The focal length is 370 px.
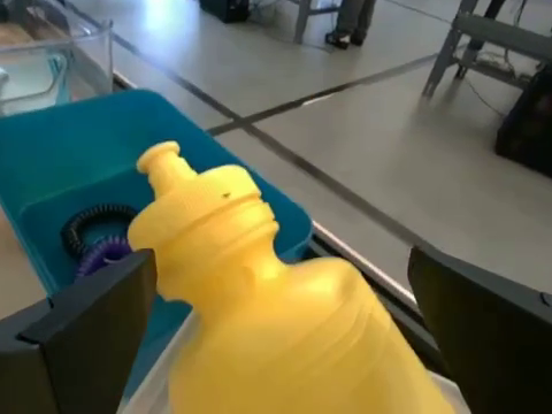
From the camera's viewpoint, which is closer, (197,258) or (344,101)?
(197,258)

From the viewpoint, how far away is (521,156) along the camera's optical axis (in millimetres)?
2122

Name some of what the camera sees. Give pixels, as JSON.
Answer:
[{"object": "dark ring", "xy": [98, 234]}]

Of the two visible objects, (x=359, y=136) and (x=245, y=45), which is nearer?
(x=359, y=136)

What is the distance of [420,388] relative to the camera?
10.4 cm

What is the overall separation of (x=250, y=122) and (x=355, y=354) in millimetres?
1989

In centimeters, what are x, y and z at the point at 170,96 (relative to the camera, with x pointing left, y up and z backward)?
(60.0, 63.2, -209.2)

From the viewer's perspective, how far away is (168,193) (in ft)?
0.362

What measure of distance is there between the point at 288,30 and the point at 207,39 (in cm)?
76.3

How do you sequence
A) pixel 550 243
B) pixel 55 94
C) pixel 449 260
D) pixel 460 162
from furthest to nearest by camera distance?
pixel 460 162, pixel 550 243, pixel 55 94, pixel 449 260

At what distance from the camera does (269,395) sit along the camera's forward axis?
0.091 m

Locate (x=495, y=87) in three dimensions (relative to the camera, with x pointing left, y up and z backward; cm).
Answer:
(-164.6, 89.7, -287.5)

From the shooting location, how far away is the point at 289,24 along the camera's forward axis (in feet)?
10.494

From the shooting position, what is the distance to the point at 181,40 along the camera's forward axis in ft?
8.886

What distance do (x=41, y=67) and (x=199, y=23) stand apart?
317.4 centimetres

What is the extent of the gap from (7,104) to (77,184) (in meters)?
0.073

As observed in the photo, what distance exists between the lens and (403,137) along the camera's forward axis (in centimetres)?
216.7

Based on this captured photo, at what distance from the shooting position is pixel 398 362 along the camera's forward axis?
0.338 ft
